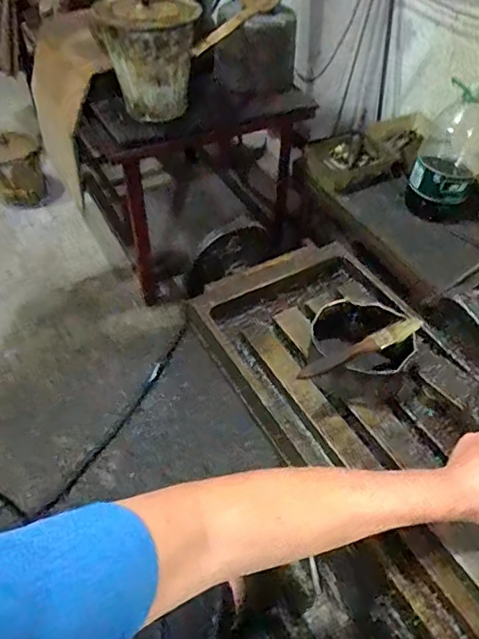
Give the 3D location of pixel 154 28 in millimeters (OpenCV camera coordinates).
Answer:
(-190, -651, 1131)

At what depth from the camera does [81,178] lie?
2.091 metres

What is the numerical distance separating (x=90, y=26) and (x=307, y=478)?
1415 mm

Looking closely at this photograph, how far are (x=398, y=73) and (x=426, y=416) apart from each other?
1772mm

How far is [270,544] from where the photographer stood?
0.341 meters

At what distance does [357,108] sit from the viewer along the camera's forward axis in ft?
6.736

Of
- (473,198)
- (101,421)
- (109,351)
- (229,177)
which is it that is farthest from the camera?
(229,177)

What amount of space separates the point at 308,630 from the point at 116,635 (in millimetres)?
366

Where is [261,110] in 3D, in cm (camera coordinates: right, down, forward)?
(6.6, -63.4, 152.4)

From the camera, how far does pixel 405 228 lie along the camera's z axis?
1.462 meters

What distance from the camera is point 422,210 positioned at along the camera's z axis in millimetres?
1433

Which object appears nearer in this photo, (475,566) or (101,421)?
(475,566)

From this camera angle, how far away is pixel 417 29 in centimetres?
180.3

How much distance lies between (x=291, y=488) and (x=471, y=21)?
1.759m

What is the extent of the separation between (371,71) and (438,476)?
6.289ft

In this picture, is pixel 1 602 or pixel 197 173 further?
pixel 197 173

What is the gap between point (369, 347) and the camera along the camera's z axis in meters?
0.510

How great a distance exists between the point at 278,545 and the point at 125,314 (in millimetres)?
1444

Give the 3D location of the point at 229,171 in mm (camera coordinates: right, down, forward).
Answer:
(-47, -681, 2328)

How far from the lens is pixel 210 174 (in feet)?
7.753

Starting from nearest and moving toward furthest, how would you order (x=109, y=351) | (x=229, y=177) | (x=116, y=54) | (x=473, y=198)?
1. (x=116, y=54)
2. (x=473, y=198)
3. (x=109, y=351)
4. (x=229, y=177)

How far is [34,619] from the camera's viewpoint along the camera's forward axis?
9.00 inches

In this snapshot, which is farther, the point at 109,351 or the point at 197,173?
the point at 197,173
